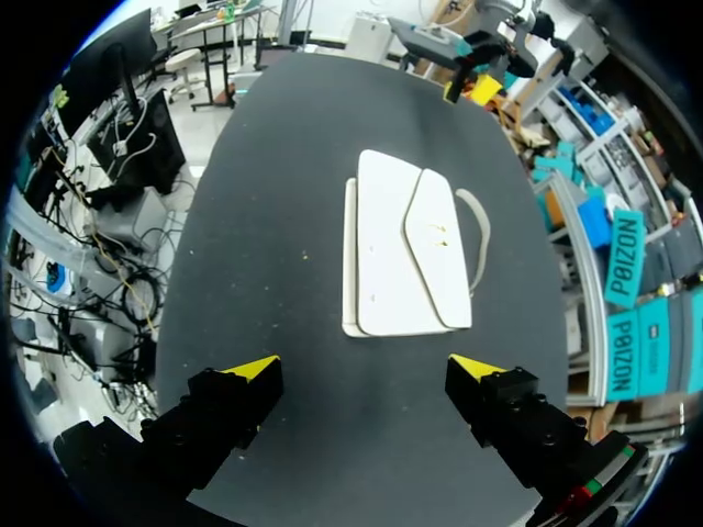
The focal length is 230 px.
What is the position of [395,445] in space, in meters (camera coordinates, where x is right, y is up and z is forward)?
(0.036, -0.195, 0.211)

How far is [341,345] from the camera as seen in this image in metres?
0.231

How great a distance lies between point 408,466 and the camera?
0.670 feet

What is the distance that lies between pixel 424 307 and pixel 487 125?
639mm

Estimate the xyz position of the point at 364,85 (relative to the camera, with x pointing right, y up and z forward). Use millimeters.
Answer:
(0, 427, 402)

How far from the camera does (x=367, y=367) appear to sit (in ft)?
0.758

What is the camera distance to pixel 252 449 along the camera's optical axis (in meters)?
0.168

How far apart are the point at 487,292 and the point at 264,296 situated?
11.67 inches

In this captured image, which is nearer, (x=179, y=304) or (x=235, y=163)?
(x=179, y=304)

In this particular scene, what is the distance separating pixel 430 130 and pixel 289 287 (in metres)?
0.409

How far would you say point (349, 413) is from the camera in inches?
8.29

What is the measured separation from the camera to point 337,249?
10.29 inches

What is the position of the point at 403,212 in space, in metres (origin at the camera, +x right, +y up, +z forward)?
(0.041, 0.063, 0.234)

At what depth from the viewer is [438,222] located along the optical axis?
0.250m

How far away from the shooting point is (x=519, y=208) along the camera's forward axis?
1.359 feet

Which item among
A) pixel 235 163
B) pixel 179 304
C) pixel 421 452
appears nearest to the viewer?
pixel 179 304

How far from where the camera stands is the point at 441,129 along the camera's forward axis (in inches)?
16.35

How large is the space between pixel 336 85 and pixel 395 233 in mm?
405

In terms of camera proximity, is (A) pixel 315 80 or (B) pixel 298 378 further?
(A) pixel 315 80

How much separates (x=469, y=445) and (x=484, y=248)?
0.298 m

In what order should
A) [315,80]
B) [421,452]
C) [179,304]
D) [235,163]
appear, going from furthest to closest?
1. [315,80]
2. [235,163]
3. [421,452]
4. [179,304]

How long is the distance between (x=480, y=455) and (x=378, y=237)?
0.337 m
